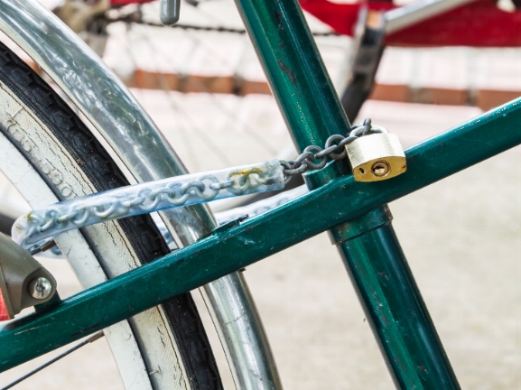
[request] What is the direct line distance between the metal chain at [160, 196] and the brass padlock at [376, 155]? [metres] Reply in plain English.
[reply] Straight-line distance, the metal chain at [160, 196] to the brass padlock at [376, 155]: 0.109 m.
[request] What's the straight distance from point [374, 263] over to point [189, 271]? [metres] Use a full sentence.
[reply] The distance separating point [374, 263] and point [189, 271] is roughly 0.096 m.
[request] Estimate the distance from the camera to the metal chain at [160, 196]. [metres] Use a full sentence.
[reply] The depth of the metal chain at [160, 196] is 0.560 m.
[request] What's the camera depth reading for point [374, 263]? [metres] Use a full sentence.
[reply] From the viewpoint of this photo, point [374, 263] is 0.580 m away.
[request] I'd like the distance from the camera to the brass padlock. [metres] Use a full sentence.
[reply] From the viewpoint of this photo, the brass padlock is 0.549 m away.
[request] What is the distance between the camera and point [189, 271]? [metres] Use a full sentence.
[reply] Relative to the camera, point [189, 271] sits at a depth of 0.575 m.
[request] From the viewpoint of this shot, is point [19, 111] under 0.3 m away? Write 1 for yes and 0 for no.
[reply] 0
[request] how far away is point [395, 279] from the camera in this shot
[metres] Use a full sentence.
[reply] The image puts point [395, 279] at a depth of 0.582 m.
